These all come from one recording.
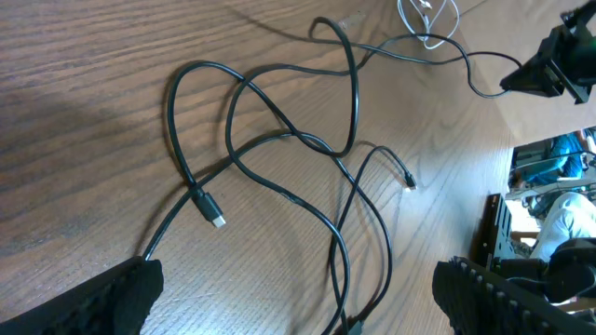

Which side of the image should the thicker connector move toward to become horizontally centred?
right
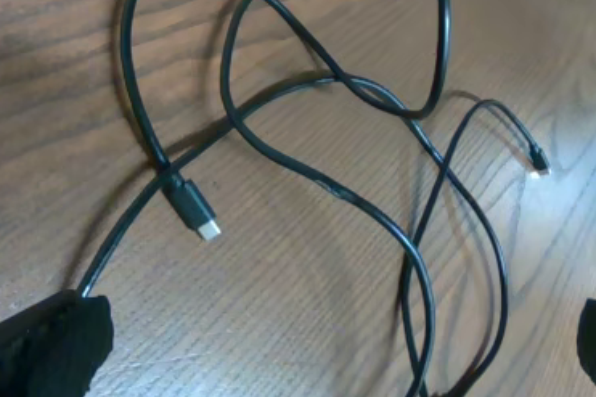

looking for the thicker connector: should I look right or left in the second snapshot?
left
